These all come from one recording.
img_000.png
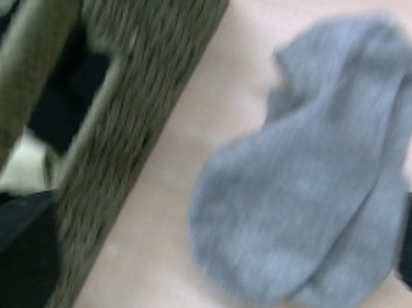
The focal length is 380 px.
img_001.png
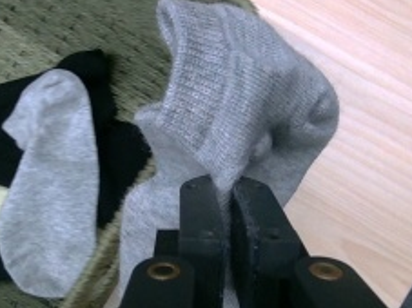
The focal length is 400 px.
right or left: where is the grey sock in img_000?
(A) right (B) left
A
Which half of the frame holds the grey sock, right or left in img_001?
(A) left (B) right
A
